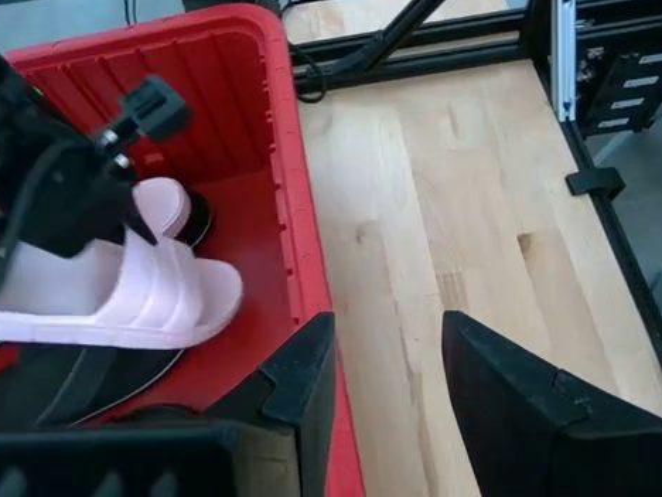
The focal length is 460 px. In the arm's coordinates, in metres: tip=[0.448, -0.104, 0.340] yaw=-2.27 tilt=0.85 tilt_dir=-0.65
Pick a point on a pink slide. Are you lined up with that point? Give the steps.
Pink slide: at (137, 296)
Going straight down, the gripper lands at: (382, 452)
Error right in the picture ≈ -0.175 m
Error up in the picture ≈ 0.092 m
Picture right, in the arm's axes = (cos(yaw), sin(yaw)) = (cos(-2.27), sin(-2.27)) = (-0.644, -0.765)
Picture up, in the arm's axes = (-sin(yaw), cos(yaw)) = (0.765, -0.644)
Move = error right × picture right + error up × picture up = -0.175 × (-0.644, -0.765) + 0.092 × (0.765, -0.644) = (0.183, 0.075) m
Target = tip + move = (0.448, -0.104) + (0.183, 0.075) = (0.631, -0.029) m
Length of the move = √(0.183² + 0.075²) = 0.198 m
Lined up (within 0.02 m)? 0.198 ≥ 0.02, so no
